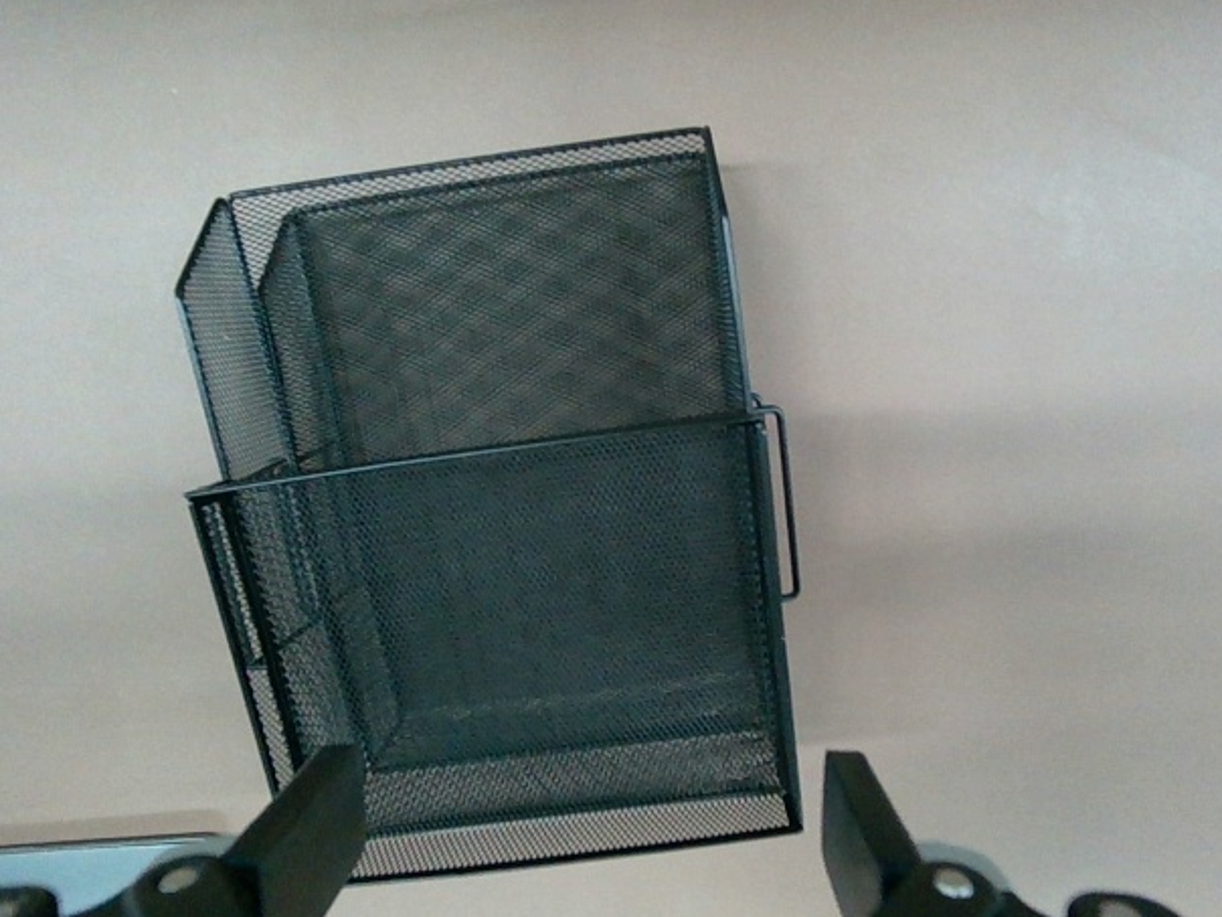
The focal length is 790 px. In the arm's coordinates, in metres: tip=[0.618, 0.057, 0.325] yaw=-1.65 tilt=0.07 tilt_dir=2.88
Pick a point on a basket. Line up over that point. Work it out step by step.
Basket: at (488, 523)
Going straight down, the gripper lands at: (635, 488)
Offset right in the picture ≈ -0.091 m
Offset up in the picture ≈ -0.020 m
Picture right, in the arm's axes = (cos(yaw), sin(yaw)) = (cos(-1.65), sin(-1.65)) = (-0.079, -0.997)
Picture up, in the arm's axes = (-sin(yaw), cos(yaw)) = (0.997, -0.079)
Move = offset right × picture right + offset up × picture up = -0.091 × (-0.079, -0.997) + (-0.020) × (0.997, -0.079) = (-0.013, 0.092) m
New position = tip + move = (0.618, 0.057) + (-0.013, 0.092) = (0.605, 0.149) m
Length of the move = √((-0.013)² + 0.092²) = 0.093 m
Lined up to begin with (within 0.02 m)? 0.093 ≥ 0.02, so no
